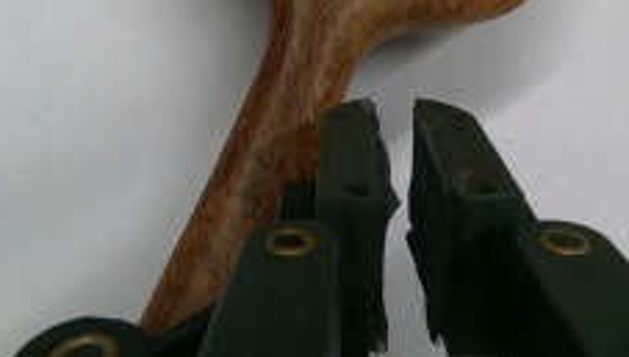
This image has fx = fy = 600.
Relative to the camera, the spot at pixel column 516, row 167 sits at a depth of 141 millimeters.
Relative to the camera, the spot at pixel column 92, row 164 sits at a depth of 129 millimeters.
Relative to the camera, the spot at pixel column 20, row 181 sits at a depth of 127 millimeters.
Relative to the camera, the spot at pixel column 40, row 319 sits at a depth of 120 millimeters.
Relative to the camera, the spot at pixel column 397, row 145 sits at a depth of 132 millimeters.
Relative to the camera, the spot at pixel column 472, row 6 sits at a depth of 117 millimeters.
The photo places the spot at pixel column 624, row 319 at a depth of 60 millimeters.
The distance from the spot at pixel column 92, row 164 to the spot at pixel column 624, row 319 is 106 millimeters.
